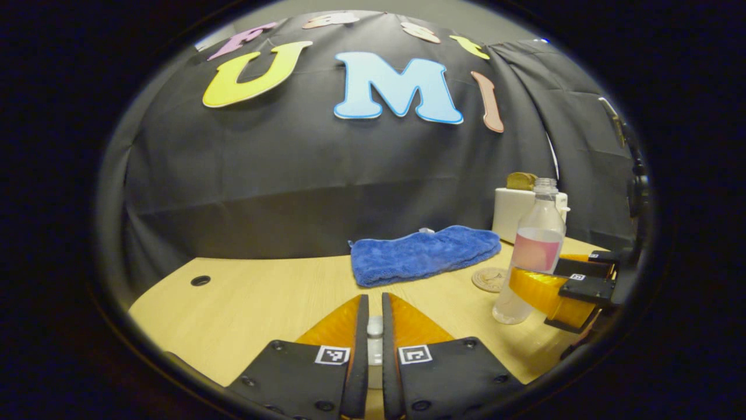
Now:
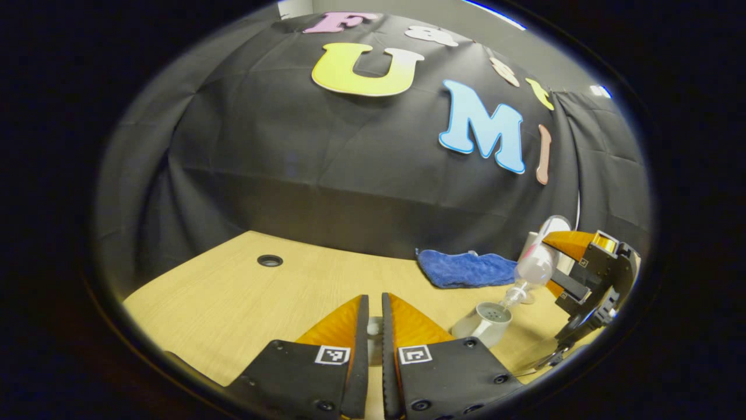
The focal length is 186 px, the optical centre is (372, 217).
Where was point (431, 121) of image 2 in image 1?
[325, 98]
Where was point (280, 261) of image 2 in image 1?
[208, 280]
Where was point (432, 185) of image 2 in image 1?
[338, 164]
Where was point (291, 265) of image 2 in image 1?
[217, 282]
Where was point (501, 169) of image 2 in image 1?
[429, 123]
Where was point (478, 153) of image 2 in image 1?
[391, 113]
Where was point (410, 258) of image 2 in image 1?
[344, 252]
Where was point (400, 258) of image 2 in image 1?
[332, 256]
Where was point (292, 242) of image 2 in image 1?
[228, 261]
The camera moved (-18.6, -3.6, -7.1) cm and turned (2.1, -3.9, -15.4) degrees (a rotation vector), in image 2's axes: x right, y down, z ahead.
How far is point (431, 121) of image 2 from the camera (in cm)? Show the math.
In image 1: (325, 98)
Lens distortion: too large to triangulate
Depth by eye: about 47.0 cm
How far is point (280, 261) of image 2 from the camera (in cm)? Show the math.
In image 1: (208, 280)
Lens distortion: too large to triangulate
Depth by eye: about 37.7 cm
